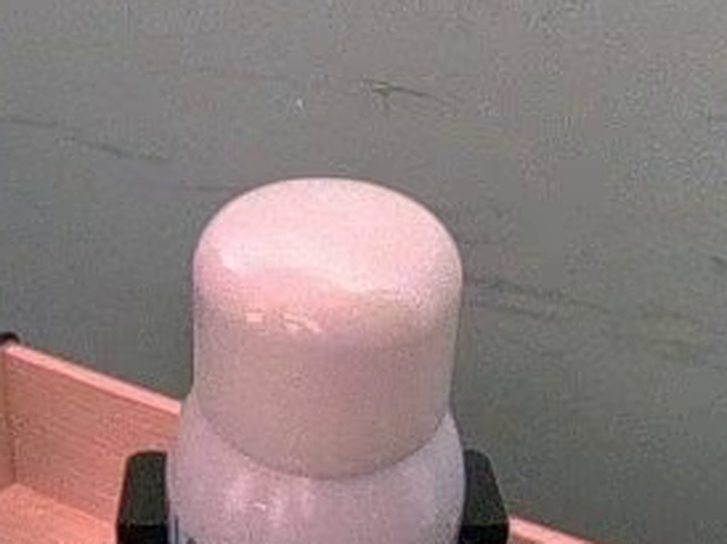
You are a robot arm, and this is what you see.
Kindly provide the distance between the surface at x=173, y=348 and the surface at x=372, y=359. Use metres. 0.318 metres.
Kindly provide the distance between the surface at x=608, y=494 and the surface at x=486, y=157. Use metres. 0.117 metres.
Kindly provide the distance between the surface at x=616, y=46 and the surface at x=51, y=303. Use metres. 0.274 metres.
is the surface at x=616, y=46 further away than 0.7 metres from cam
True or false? False.
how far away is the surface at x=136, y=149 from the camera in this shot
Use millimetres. 398 millimetres.
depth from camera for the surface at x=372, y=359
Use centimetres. 12.1 centimetres.
